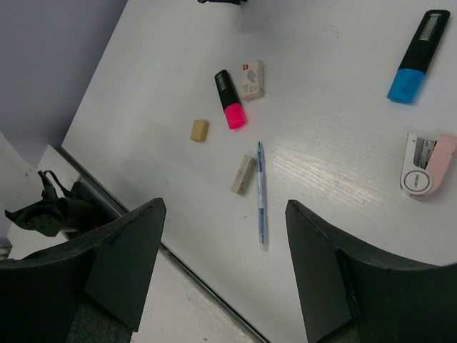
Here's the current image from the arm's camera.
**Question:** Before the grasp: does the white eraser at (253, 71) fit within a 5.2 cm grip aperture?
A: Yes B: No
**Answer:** A

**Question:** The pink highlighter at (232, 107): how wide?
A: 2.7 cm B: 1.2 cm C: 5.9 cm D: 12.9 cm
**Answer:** A

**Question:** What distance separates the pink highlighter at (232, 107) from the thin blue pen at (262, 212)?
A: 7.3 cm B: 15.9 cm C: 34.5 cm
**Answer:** B

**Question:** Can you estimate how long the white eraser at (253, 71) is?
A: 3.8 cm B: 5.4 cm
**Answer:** B

